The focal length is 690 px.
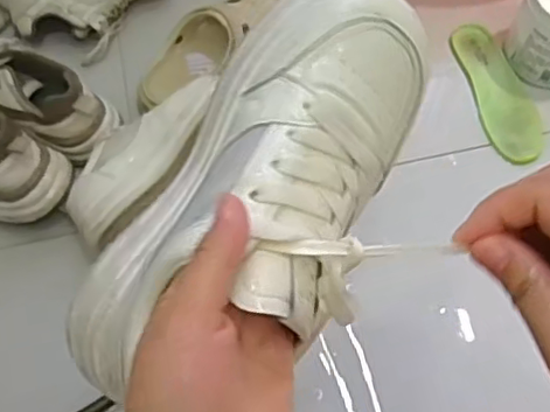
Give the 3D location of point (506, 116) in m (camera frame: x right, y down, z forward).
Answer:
(0.300, -0.117, 0.878)

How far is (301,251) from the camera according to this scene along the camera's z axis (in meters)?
0.28

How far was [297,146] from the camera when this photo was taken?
0.977ft

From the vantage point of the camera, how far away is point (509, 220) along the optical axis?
0.26 m

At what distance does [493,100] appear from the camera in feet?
2.90

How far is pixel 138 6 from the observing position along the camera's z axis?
0.98 m

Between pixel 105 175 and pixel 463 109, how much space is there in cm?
50.6

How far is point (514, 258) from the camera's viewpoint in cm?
26.6

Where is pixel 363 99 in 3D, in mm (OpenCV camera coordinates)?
(42, -51, 323)

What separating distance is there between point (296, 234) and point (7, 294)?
617 mm

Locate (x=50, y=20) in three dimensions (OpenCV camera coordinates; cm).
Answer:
(-29.2, -24.3, 89.4)

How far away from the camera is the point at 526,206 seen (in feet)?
0.85

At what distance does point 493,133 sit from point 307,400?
405mm

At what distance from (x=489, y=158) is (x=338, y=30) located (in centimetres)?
60.3

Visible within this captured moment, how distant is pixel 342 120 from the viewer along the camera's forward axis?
0.31 metres

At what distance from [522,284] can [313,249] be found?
8.2cm

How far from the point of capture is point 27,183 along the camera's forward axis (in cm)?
76.1

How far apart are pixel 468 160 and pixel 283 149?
2.062 feet
